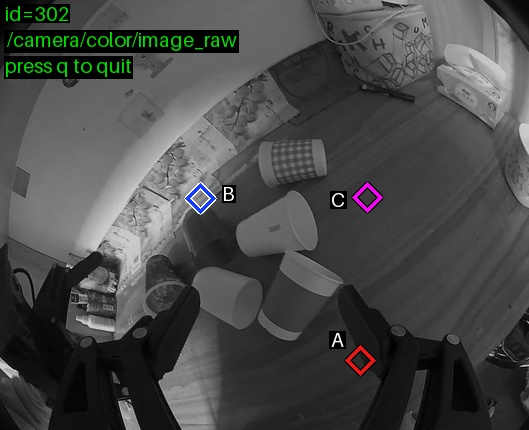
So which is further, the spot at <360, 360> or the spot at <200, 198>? the spot at <200, 198>
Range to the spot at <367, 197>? 25.6 cm
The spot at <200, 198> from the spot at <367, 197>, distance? 32.6 cm
